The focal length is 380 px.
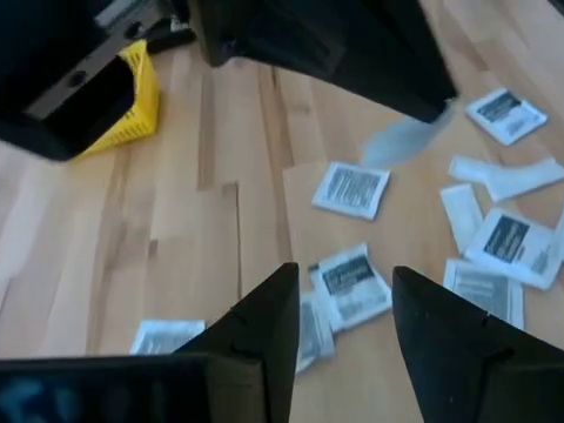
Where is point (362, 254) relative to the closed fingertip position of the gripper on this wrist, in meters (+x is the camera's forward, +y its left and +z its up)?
(0.179, -0.042, -0.013)

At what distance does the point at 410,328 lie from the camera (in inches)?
3.43

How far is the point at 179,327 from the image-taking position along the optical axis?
299 millimetres

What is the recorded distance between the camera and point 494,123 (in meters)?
0.318

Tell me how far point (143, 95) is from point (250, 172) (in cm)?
16.2

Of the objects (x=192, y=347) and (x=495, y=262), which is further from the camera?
(x=495, y=262)

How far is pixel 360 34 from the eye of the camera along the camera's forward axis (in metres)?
0.103

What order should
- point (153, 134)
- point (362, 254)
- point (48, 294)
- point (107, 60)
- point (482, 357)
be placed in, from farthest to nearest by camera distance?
point (153, 134) → point (48, 294) → point (362, 254) → point (107, 60) → point (482, 357)

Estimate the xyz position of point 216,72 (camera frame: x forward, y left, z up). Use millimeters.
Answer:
(484, 80, 174)

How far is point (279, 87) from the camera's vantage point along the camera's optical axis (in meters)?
0.433

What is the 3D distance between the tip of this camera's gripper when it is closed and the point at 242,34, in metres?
0.085

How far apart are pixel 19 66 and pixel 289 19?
7.2cm

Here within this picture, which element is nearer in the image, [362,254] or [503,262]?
[503,262]

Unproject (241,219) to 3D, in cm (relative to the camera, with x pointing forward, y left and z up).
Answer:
(34.2, 3.5, -0.7)

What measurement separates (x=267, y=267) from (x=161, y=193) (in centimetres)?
15.0

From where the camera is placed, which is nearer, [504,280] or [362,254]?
[504,280]

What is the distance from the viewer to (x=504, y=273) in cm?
24.6

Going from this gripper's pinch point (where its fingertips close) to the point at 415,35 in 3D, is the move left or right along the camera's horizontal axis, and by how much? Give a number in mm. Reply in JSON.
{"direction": "right", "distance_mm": 18}

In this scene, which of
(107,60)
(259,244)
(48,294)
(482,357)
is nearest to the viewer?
(482,357)

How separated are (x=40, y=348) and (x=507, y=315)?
14.13 inches

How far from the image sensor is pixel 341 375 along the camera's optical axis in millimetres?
245

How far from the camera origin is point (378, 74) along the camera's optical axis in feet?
0.356

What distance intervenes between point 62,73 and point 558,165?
32.5cm

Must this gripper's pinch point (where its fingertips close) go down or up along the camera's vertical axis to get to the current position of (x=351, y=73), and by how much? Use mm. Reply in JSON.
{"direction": "up", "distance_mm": 62}

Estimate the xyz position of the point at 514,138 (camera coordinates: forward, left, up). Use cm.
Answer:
(30.5, -19.6, 6.2)

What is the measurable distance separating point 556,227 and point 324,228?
170 millimetres

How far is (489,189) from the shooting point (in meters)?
0.286
